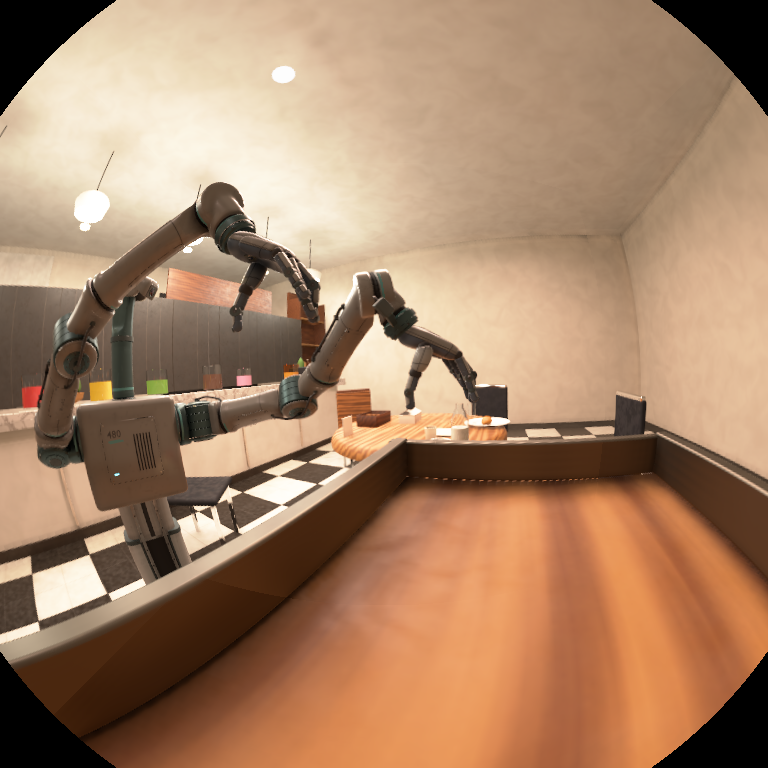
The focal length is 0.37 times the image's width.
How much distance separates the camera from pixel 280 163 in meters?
2.683

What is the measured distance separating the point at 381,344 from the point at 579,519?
21.010 ft

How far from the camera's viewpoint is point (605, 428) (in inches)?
156.90

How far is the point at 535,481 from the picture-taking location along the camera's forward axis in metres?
0.169

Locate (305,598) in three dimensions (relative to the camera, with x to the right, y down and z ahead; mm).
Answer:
(-29, 79, 80)

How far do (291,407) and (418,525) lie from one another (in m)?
0.542

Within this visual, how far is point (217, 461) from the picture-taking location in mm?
2712

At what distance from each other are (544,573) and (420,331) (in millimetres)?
406

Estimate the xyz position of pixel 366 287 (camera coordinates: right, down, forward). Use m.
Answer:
(-0.028, -0.154, 0.431)

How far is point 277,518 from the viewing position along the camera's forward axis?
0.291 feet

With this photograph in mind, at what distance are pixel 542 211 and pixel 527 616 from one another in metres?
5.724

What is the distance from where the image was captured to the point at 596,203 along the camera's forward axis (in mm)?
3188

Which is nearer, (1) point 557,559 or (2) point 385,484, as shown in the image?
(1) point 557,559

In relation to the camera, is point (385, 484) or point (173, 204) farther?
point (173, 204)

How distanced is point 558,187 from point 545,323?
2739 millimetres

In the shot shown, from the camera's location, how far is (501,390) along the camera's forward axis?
2998mm

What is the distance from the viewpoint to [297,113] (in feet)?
6.155

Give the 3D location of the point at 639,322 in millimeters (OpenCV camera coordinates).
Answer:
(5293, -1274, 4044)

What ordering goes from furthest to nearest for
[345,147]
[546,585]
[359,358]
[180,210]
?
[359,358] > [180,210] > [345,147] > [546,585]

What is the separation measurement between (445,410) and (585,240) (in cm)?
498.2

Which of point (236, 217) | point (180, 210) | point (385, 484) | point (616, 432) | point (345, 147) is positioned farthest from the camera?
point (180, 210)

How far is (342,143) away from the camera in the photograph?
8.158ft

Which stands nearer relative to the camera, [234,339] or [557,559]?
[557,559]
